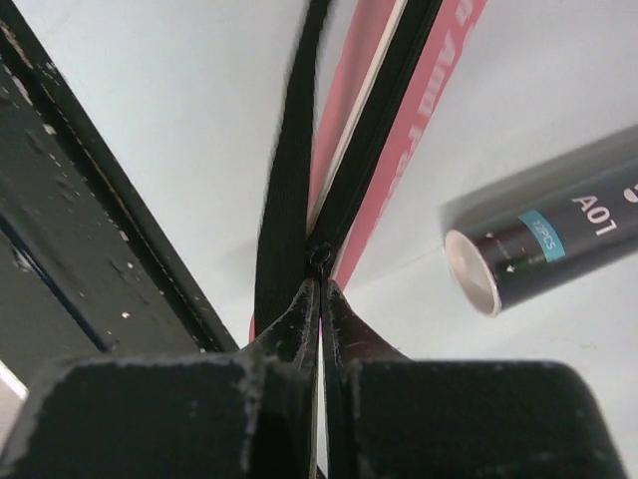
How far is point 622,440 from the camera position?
41.2 centimetres

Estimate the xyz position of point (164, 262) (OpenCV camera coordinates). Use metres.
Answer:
(-0.113, 0.015, 0.277)

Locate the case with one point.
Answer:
(417, 100)

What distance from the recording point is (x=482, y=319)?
1.097 feet

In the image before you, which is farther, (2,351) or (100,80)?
(2,351)

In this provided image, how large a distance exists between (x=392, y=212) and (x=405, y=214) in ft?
0.034

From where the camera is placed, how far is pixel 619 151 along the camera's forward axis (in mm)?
309

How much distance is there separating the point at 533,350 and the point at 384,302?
0.159 meters

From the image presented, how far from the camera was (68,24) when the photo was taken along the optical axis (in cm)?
22.3

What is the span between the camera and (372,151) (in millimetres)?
137

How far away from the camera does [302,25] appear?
0.243 m

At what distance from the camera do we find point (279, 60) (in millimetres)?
248

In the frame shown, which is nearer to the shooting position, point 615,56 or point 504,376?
point 504,376

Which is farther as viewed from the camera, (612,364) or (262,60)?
(612,364)

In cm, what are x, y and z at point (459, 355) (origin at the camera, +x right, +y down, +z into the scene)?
(11.9, 10.0, 34.2)

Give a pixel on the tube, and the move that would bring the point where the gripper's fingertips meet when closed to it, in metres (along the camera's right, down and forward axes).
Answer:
[557,226], offset (0.156, -0.027, 0.106)

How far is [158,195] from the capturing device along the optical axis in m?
0.260

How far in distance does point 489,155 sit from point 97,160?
10.83 inches

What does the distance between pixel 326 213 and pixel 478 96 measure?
196mm
